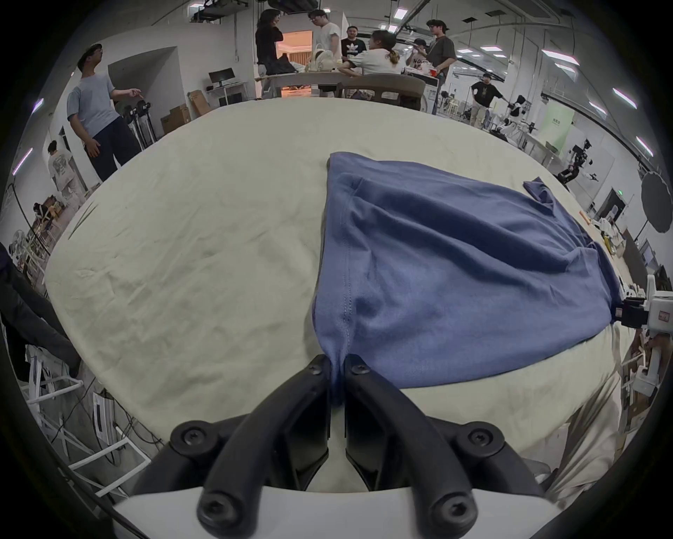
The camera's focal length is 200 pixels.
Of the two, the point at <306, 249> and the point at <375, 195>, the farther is the point at <375, 195>.
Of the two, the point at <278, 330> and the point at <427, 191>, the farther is the point at <427, 191>.
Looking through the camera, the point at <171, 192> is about 20.7 centimeters away.
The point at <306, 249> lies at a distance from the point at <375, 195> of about 10.2 centimeters.
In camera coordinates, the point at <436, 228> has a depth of 20.4 centimeters.
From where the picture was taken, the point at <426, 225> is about 20.4 centimeters away.
